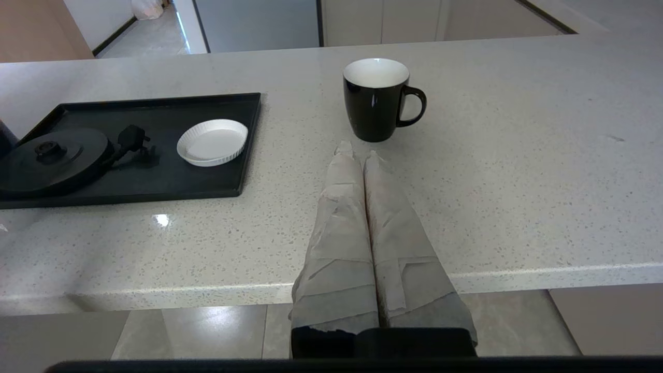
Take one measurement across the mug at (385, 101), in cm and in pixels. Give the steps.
Real size ~ 10.9 cm
Endpoints: (374, 58), (393, 132)
Size in the image = sqrt((393 - 374)**2 + (132 - 58)**2) = 76 px
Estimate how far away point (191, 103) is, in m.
0.563
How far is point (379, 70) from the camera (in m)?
0.478
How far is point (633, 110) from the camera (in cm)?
53.2
